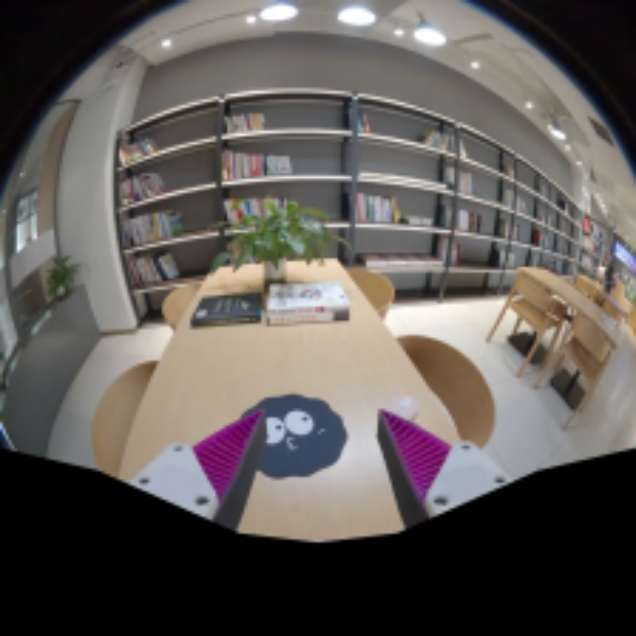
* **foreground pick, the long wooden table @ 299,384 vs the mouse @ 404,407:** mouse
* **foreground pick, point 472,401 vs the potted plant @ 282,239:** point 472,401
* **foreground pick, point 313,503 vs point 256,344:** point 313,503
* **foreground pick, point 308,146 vs point 461,237:** point 308,146
* **foreground pick, point 319,296 vs point 410,265:** point 319,296
* **distance from point 461,237 to the long wooden table @ 299,384 (centimeters):** 294.8
